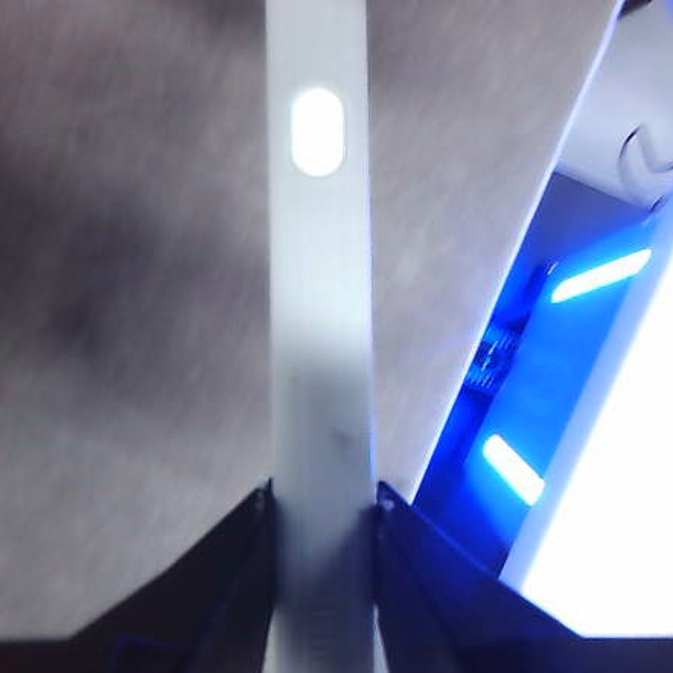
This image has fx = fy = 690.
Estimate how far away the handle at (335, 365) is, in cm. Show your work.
Actual size ≈ 1.7 cm
Edge pixels: (271, 365), (372, 365)
Apparent size = 372 − 271 = 101 px
Depth = focal length × actual size ÷ apparent size = 690 × 1.7 ÷ 101 = 11.6 cm
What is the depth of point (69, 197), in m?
0.24
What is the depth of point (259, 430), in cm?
24.6
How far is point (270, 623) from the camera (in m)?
0.12
